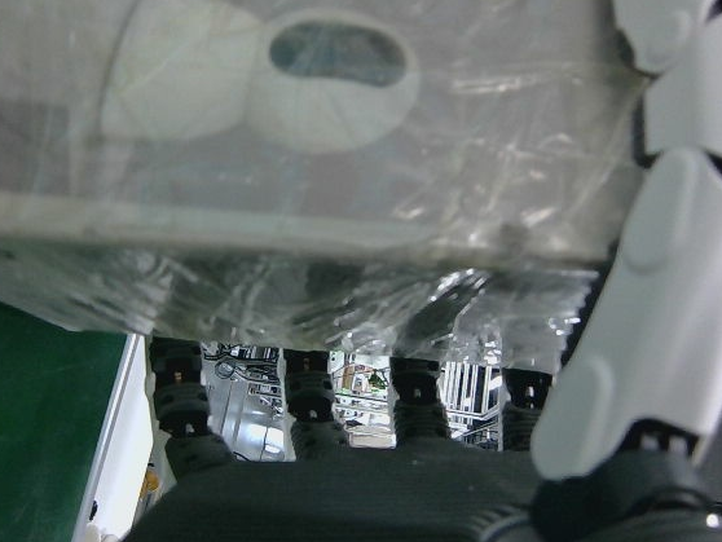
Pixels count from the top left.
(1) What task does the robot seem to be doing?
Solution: Grasping or handling a package
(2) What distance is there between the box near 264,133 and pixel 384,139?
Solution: roughly 0.8 inches
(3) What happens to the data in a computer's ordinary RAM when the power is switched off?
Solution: The data in ordinary RAM is lost when the power goes off.
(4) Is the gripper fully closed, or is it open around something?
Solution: Open around something
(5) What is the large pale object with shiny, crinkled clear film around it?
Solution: It is a package or box wrapped in clear plastic film.
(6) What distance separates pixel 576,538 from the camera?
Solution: roughly 3.1 inches
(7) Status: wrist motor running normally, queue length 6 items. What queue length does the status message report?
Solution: 6 items
